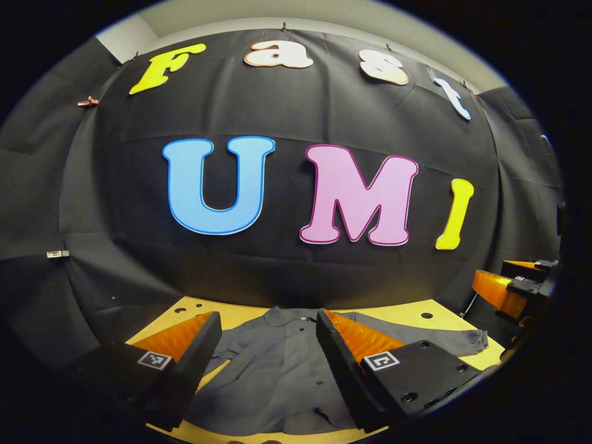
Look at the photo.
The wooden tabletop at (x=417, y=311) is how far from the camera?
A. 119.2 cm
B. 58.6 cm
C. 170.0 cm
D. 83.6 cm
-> B.
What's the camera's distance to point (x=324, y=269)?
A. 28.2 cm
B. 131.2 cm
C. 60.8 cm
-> C.
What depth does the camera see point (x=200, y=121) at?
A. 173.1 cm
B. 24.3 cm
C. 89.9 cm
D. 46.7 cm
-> D.
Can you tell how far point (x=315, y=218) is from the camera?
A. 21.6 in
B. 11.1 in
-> A.
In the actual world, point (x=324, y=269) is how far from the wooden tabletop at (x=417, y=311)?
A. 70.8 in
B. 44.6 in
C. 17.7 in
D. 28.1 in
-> C.
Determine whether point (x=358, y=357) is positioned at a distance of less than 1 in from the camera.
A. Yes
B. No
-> B.
